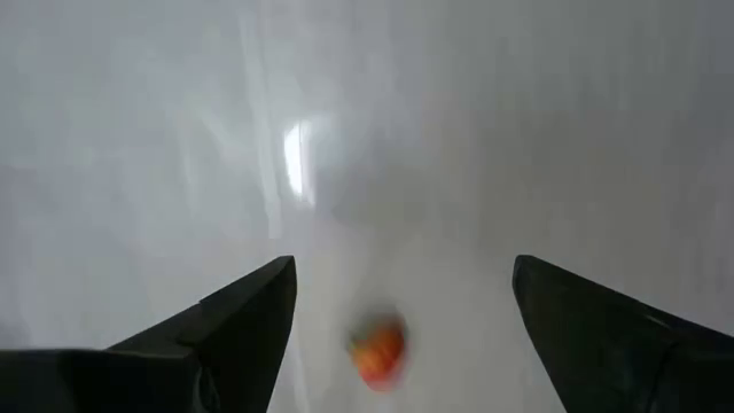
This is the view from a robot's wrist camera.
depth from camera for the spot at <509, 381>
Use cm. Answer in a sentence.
Relative to the camera, the spot at <509, 381> sits at a depth of 25.0 cm.
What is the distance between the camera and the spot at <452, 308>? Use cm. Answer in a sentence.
From where the picture was taken, the spot at <452, 308> is about 24.2 cm away.
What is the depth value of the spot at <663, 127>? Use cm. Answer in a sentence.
The camera is separated from the spot at <663, 127> by 21.8 cm.
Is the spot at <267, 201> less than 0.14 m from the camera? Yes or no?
No
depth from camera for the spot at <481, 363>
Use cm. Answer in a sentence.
The camera is separated from the spot at <481, 363> by 24.8 cm.
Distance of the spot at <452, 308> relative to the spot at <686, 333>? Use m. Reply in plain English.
Straight-line distance, the spot at <686, 333> to the spot at <452, 308>: 0.186 m.
